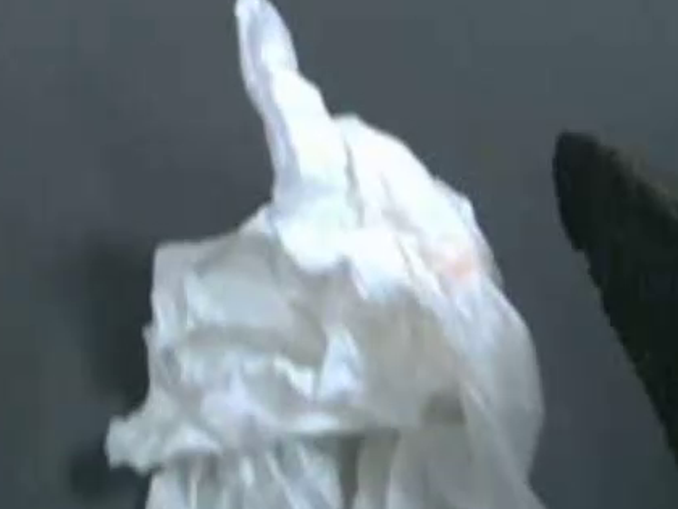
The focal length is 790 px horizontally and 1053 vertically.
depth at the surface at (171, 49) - 17.2cm
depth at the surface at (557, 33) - 20.9cm
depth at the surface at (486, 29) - 20.2cm
